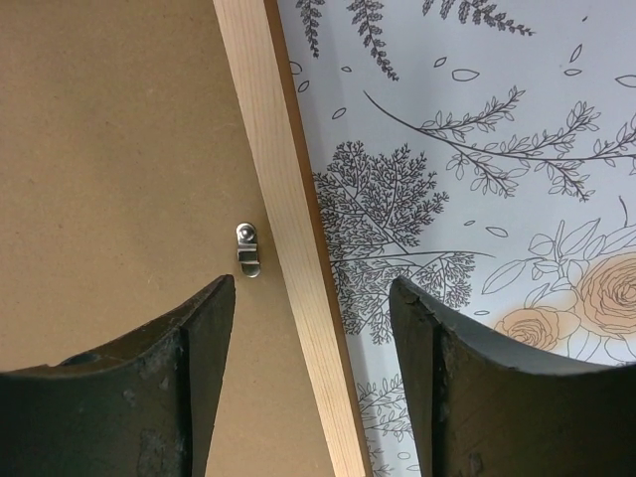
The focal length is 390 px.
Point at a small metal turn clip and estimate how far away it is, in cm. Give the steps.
Position in the image: (246, 248)
Opposite edges: (244, 222), (250, 278)
Size in the image = √((250 - 244)² + (278 - 222)²) = 56 px
Physical size ≈ 2.4 cm
Distance = focal length · physical size / size in the image = 390 · 2.4 / 56 = 16.7 cm
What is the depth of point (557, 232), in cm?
14.7
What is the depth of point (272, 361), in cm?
17.9
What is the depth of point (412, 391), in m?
0.12
